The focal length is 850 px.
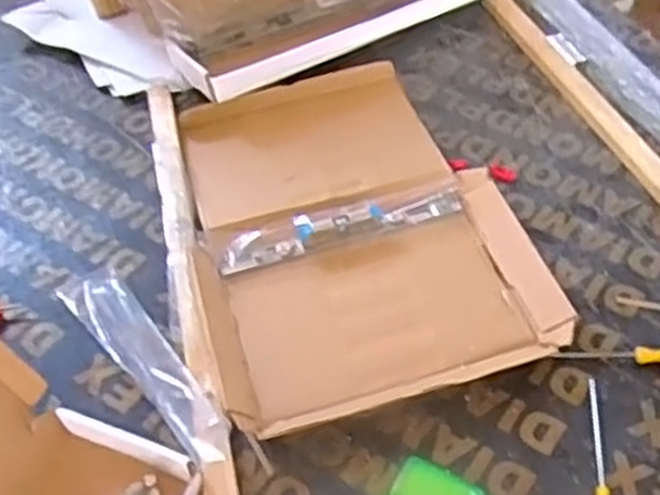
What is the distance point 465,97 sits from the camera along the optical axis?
96.8 centimetres

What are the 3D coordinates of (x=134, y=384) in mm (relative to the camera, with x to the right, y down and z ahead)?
(-169, 119, 736)

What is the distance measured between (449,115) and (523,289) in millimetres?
267

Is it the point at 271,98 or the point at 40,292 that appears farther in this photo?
the point at 271,98

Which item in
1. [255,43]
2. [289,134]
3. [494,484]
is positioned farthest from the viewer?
[255,43]

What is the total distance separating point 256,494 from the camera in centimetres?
65.5

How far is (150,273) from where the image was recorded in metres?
0.820

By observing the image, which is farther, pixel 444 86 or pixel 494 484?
pixel 444 86

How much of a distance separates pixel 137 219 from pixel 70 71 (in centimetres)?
28.4

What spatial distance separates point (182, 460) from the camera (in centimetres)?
64.1

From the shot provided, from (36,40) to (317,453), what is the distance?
2.294 feet

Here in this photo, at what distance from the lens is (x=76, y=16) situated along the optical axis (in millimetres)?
1130

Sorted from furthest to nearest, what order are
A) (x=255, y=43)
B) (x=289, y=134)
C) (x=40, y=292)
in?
1. (x=255, y=43)
2. (x=289, y=134)
3. (x=40, y=292)

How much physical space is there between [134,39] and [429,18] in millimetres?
365

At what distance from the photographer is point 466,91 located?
0.976 metres

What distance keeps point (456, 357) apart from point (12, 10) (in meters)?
0.798

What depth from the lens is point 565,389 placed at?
2.289 feet

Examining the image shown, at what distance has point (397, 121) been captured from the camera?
3.010 ft

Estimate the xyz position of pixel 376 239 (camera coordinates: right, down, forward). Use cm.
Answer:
(4.5, -0.8, 82.4)

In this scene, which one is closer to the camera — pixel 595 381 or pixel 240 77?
pixel 595 381

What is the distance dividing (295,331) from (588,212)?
12.56 inches

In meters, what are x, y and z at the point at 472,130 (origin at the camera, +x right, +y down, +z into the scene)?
(0.157, -0.128, 0.928)

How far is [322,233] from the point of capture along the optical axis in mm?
832
